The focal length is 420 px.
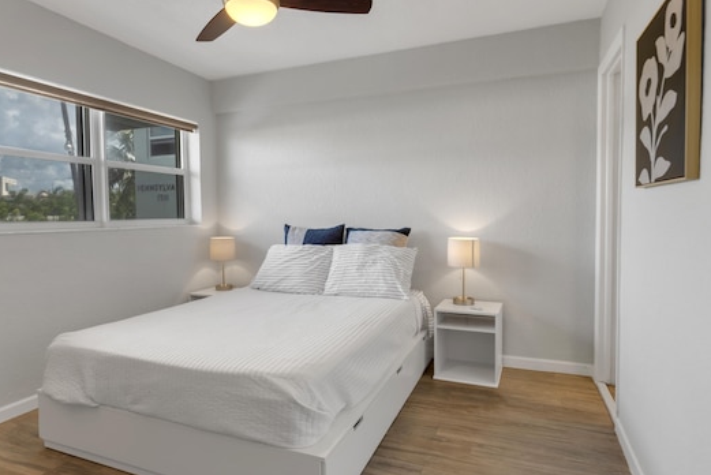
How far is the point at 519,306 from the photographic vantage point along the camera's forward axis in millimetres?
3319

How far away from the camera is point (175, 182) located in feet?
12.9

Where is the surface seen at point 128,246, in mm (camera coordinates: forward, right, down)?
(3228, -1771, 68)

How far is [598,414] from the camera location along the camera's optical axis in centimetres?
258

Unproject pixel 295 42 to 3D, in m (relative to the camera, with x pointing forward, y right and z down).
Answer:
(3.23, -0.47, -1.50)

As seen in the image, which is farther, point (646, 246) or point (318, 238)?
point (318, 238)

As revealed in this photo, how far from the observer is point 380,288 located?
121 inches

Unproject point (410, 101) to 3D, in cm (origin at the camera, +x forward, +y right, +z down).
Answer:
(354, 45, -113)

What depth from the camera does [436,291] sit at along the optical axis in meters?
3.51

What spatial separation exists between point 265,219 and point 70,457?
245 cm

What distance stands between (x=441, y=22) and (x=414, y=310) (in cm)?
202

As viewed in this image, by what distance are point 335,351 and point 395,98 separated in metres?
2.41

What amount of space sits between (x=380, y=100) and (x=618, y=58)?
172 cm

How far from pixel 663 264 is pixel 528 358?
1.91 m

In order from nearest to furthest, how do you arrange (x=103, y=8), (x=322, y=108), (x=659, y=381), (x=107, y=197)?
1. (x=659, y=381)
2. (x=103, y=8)
3. (x=107, y=197)
4. (x=322, y=108)

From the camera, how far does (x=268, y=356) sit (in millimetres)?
1790

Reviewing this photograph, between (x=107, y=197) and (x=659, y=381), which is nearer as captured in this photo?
(x=659, y=381)

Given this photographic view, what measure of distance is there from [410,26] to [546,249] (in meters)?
1.90

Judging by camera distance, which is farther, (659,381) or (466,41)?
(466,41)

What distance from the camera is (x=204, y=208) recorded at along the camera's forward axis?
159 inches

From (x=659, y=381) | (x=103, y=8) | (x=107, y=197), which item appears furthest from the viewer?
(x=107, y=197)

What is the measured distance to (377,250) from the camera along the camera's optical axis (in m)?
3.22

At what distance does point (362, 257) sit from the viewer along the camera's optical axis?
320 cm
